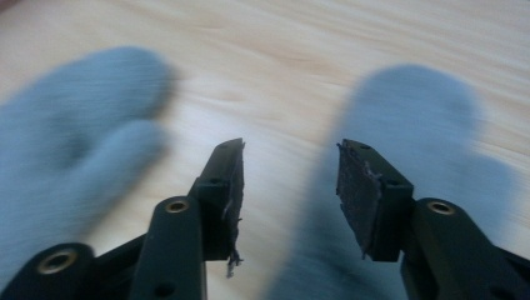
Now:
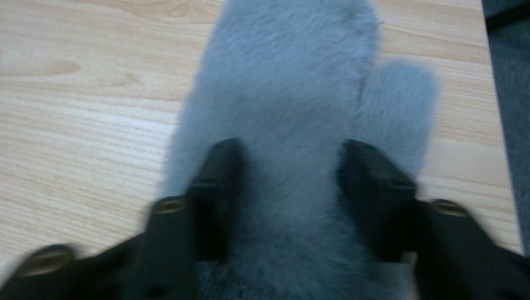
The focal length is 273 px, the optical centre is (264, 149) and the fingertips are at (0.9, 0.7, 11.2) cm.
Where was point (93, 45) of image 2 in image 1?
[256, 84]
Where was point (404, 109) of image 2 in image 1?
[491, 193]
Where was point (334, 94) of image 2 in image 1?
[439, 172]
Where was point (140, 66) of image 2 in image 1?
[287, 109]
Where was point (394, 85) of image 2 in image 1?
[487, 173]
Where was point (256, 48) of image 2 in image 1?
[381, 123]
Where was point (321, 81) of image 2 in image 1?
[429, 160]
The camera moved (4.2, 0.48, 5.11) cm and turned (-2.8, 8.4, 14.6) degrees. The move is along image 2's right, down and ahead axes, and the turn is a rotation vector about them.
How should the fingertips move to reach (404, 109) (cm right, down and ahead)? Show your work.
Same point in image 1: (491, 193)
Lens distortion: small, but the shift is too small to rely on once the turn is undone
Depth ≈ 11.4 cm
Right of the camera = (x - centre x) × depth / focal length = (404 - 264) × 11.4 / 273 = 5.8 cm
Down from the camera = (y - centre y) × depth / focal length = (109 - 149) × 11.4 / 273 = -1.7 cm
Offset = (right, down, depth) - fingertips = (5.8, -1.7, 11.4) - (0.9, 0.7, 11.2) = (4.9, -2.4, 0.2) cm
If I closed now, would that point be between the fingertips? no
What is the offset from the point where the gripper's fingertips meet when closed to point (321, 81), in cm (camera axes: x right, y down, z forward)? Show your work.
Same point in image 1: (429, 160)
Lens distortion: small
Corrected for the turn = (429, 160) rotated by (2.8, -8.4, -14.6) degrees = (375, 112)
Disparity in x = 375 - 321 = 54 px
Pixels from centre = 375 - 264 = 111 px
Depth = (focal length × move right - pixels from centre × move ahead) / disparity = (273 × 4.2 - 111 × 5.11) / 54 = (1146.6 - 567.21) / 54 = 579.39 / 54 = 10.7 cm
Right of the camera = (x - centre x) × depth / focal length = (321 - 264) × 10.7 / 273 = 2.2 cm
Down from the camera = (y - centre y) × depth / focal length = (81 - 149) × 10.7 / 273 = -2.7 cm
Offset = (right, down, depth) - fingertips = (2.2, -2.7, 10.7) - (0.9, 0.7, 11.2) = (1.3, -3.4, -0.5) cm
If I closed now, would that point be between the fingertips? no
